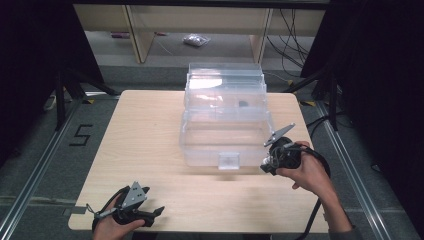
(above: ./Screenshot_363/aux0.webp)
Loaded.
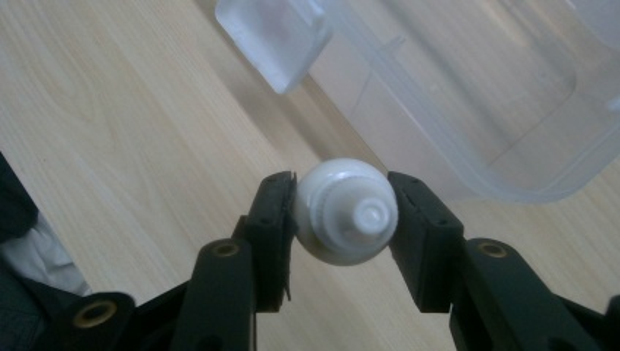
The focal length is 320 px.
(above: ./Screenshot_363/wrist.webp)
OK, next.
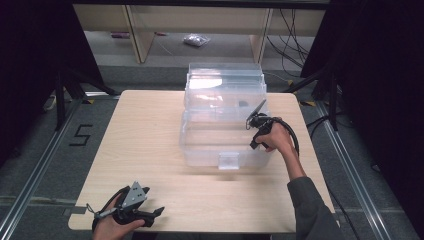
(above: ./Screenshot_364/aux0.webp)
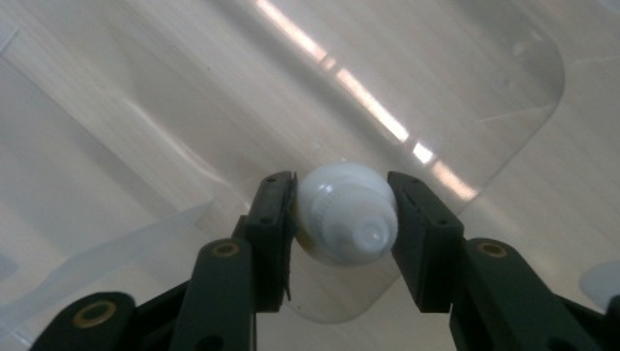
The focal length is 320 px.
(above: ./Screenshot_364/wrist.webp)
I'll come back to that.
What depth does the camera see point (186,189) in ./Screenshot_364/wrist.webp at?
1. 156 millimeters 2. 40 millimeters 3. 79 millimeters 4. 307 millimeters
1. 156 millimeters
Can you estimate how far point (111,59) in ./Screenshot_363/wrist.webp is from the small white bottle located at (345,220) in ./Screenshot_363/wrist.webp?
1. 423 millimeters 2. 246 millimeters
2. 246 millimeters
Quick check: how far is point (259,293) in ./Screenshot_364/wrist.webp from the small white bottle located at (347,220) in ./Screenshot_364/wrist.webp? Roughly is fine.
27 millimeters
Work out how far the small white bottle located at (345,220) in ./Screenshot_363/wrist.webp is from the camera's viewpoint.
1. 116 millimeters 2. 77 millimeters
2. 77 millimeters
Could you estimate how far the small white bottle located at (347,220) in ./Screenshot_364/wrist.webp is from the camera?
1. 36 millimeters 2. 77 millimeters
2. 77 millimeters
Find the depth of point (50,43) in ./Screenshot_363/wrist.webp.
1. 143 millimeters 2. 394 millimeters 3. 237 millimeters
3. 237 millimeters
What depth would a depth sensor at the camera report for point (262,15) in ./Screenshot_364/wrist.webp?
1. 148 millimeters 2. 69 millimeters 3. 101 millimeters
1. 148 millimeters
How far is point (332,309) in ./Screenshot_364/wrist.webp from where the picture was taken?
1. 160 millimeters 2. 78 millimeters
1. 160 millimeters
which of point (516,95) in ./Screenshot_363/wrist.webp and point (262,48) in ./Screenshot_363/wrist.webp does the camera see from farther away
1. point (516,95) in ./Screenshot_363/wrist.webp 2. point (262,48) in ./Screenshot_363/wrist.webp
1. point (516,95) in ./Screenshot_363/wrist.webp
